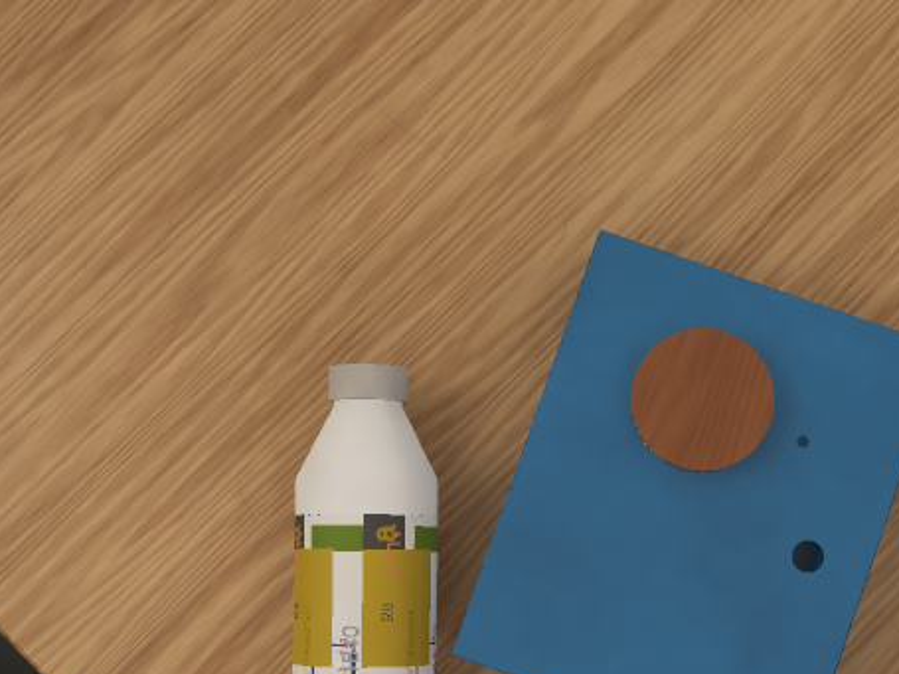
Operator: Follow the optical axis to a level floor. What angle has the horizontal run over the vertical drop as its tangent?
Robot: 9°
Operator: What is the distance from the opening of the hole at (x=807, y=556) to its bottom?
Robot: 2.0 cm
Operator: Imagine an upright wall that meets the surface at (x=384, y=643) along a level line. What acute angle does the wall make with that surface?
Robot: 66°
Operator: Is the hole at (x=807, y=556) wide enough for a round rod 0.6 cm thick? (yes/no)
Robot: yes
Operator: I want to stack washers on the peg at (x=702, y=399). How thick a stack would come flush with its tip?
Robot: 0.8 cm
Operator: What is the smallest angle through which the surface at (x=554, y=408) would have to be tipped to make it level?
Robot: 0°
